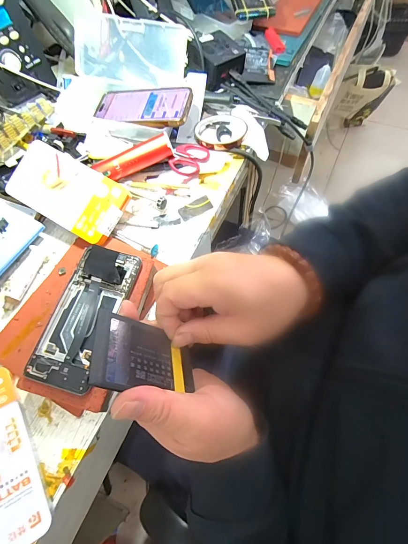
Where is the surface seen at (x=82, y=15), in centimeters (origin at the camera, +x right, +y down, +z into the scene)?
(-23.3, -49.3, 56.2)

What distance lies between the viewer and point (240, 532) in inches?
8.36

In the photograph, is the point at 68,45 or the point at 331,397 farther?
the point at 68,45

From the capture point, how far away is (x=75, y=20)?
1.879ft

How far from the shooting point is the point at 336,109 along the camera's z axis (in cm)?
149.5

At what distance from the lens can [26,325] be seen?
0.366m

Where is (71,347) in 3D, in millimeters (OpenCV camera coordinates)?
(-143, 81, 316)

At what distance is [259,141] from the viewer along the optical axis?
49.3 centimetres

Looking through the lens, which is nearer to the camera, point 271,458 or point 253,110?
point 271,458

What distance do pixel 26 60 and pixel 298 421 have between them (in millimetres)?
705

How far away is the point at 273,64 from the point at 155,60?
22.9 cm

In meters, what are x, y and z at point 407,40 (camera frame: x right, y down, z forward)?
(1.341, -1.526, 1.923)

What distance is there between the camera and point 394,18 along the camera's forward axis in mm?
1717

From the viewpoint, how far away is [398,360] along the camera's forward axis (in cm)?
17.9

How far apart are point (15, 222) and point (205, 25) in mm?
528

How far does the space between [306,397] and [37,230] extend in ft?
1.315

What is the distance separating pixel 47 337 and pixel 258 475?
0.833ft

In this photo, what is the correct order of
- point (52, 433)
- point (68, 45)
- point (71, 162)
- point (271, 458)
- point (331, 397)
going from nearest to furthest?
point (331, 397) → point (271, 458) → point (52, 433) → point (71, 162) → point (68, 45)

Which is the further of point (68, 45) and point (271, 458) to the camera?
point (68, 45)

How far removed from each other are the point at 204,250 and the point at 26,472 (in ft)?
1.289

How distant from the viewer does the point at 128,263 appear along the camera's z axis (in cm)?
35.7

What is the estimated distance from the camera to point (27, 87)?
55.1 centimetres

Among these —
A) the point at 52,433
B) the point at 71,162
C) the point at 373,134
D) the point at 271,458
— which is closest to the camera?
the point at 271,458
